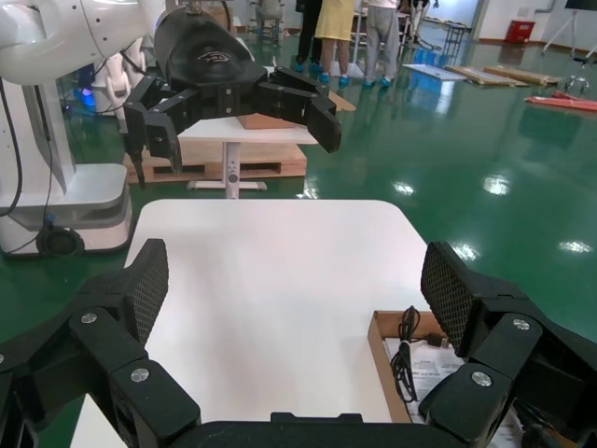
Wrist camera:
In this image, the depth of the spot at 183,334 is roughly 609 mm.
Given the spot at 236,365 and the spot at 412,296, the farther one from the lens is the spot at 412,296.
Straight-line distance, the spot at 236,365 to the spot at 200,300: 150 mm.
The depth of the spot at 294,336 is 613 mm.
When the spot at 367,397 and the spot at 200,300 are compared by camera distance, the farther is the spot at 200,300.
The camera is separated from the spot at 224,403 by 518 mm.
